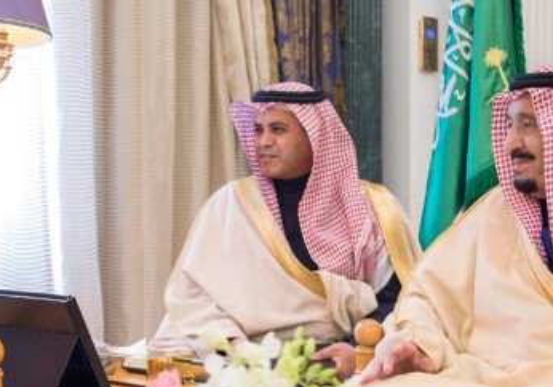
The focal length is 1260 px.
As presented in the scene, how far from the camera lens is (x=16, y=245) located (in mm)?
4453

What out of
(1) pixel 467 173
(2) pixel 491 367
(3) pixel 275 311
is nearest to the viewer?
(2) pixel 491 367

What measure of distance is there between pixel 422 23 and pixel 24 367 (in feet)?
10.1

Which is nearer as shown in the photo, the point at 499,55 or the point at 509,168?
the point at 509,168

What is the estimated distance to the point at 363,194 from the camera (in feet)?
12.8

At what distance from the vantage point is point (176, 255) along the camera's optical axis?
5.05m

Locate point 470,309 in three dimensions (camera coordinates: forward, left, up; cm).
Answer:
(327, -49, -30)

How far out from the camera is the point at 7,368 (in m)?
2.97

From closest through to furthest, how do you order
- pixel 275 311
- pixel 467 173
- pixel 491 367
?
pixel 491 367 → pixel 275 311 → pixel 467 173

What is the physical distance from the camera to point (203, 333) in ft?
4.43

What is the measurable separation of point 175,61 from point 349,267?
1509 mm

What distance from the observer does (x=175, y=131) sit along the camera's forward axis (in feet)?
16.3

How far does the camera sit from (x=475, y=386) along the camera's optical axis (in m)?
2.96

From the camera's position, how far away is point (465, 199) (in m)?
4.43

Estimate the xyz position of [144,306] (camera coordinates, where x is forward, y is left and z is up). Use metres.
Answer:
(4.86, 0.51, -0.44)

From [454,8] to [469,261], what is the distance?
169cm

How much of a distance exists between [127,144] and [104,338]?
75cm

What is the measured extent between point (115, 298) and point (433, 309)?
73.9 inches

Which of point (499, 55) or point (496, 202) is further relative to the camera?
point (499, 55)

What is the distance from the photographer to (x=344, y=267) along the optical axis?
377 cm

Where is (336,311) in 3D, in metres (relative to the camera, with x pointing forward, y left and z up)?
(3.66, -0.17, -0.34)

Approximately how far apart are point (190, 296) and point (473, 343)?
0.96 meters
